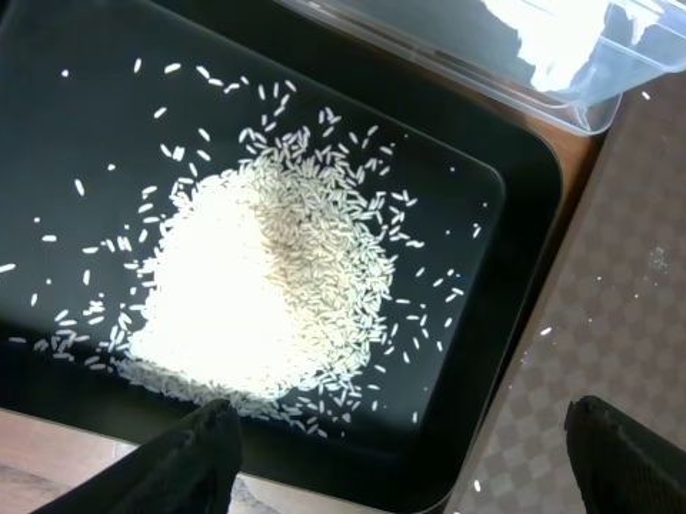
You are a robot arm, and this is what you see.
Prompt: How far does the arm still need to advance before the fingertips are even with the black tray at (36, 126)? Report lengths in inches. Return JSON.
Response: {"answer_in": 5.3}

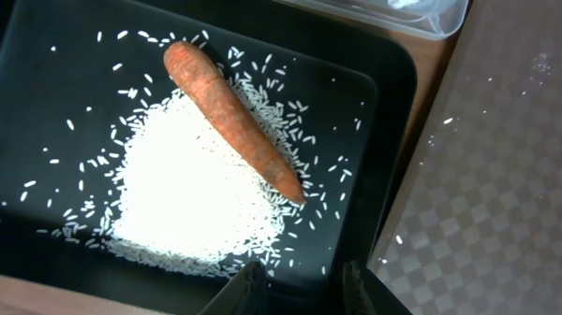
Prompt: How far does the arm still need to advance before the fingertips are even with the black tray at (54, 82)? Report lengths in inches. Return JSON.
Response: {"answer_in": 5.1}

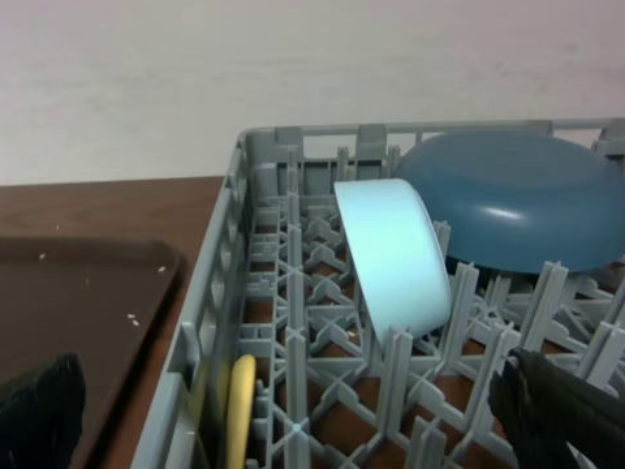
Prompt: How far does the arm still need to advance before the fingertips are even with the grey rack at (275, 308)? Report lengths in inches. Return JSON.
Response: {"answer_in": 8.4}

